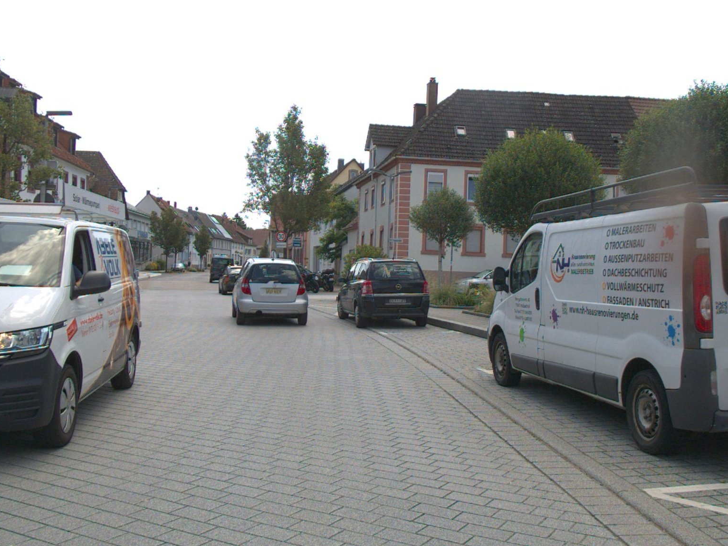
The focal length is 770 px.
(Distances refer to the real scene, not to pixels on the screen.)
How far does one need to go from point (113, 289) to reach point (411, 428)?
10.2 ft

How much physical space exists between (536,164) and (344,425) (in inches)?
504

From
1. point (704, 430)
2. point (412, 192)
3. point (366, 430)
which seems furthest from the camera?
point (412, 192)

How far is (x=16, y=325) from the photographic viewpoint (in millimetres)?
6113

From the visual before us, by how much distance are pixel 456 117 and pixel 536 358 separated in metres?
37.8

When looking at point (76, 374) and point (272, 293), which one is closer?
point (76, 374)

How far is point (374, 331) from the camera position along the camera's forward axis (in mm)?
17317

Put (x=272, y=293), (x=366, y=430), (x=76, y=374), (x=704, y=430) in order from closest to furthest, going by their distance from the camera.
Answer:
1. (x=704, y=430)
2. (x=76, y=374)
3. (x=366, y=430)
4. (x=272, y=293)

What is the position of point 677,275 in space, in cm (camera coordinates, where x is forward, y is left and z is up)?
(588, -239, -2)

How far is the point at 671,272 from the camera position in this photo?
5.81m

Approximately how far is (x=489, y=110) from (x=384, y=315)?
30.1 metres

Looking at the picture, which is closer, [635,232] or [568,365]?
[635,232]

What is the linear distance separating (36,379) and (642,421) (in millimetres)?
4977

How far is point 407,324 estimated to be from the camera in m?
18.8

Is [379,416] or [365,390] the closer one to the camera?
[379,416]

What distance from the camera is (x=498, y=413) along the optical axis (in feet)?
26.2

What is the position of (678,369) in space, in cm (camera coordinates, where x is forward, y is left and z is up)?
(587, -239, -70)

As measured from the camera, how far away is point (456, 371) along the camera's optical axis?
35.0 feet

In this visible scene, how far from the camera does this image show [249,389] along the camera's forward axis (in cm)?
926

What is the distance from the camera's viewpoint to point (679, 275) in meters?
5.76

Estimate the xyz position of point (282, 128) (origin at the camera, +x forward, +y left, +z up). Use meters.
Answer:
(44.64, 4.79, 8.07)

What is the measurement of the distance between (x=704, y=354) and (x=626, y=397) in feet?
3.79

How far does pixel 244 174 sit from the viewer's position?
45.1 meters
